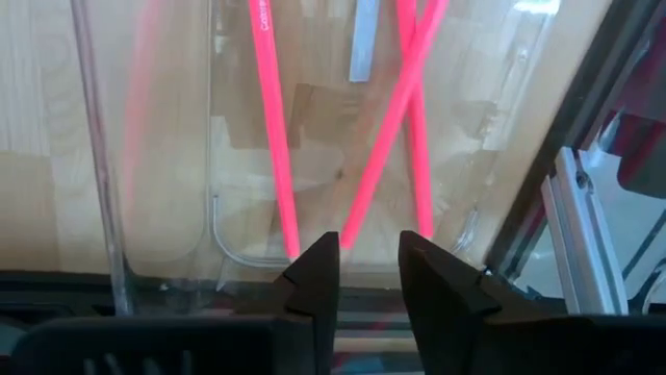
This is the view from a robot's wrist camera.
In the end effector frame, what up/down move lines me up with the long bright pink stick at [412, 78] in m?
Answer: Offset is 0.051 m up.
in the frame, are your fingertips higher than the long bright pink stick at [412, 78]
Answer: No.
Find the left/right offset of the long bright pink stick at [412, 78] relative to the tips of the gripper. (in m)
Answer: For the long bright pink stick at [412, 78]: 0.026 m right.
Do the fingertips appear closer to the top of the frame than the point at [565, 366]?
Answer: Yes.
